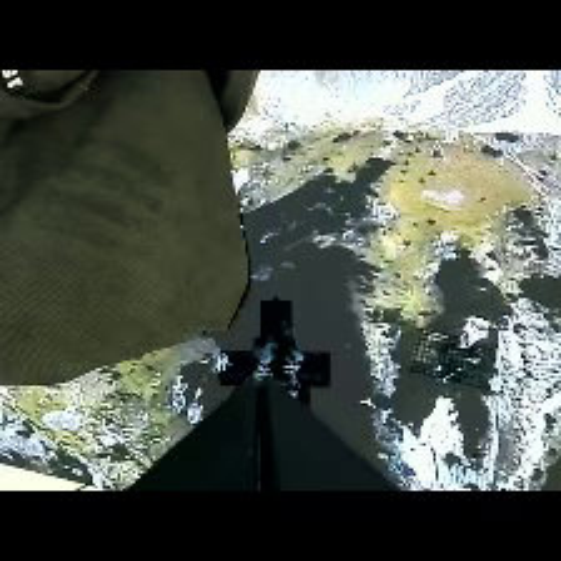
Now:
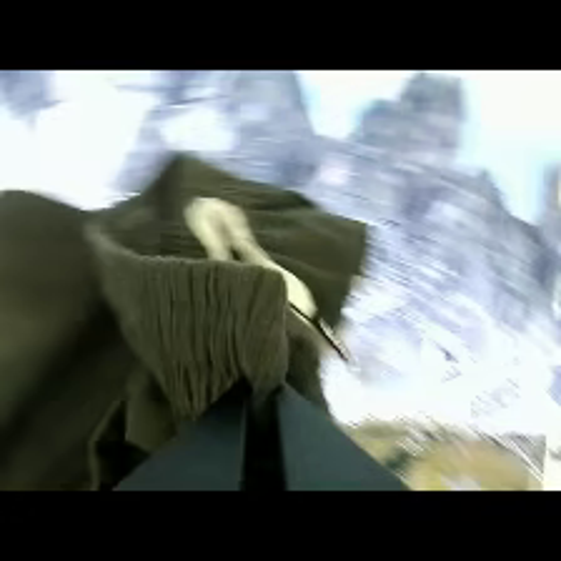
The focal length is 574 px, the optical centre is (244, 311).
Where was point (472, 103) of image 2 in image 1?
out of view
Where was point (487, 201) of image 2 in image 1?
out of view
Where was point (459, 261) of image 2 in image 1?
out of view
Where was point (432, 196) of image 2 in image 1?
out of view
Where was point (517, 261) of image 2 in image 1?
out of view
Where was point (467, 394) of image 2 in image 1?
out of view
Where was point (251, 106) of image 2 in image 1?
out of view
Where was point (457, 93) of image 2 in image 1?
out of view
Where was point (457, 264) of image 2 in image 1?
out of view
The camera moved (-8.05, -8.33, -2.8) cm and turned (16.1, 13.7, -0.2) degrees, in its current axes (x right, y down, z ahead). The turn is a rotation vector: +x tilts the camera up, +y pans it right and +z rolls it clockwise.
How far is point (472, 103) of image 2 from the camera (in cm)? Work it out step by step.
In image 1: out of view, so can't triangulate
Depth ≈ 62.7 cm
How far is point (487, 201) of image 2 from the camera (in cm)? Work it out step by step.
In image 1: out of view, so can't triangulate
Depth ≈ 59.1 cm
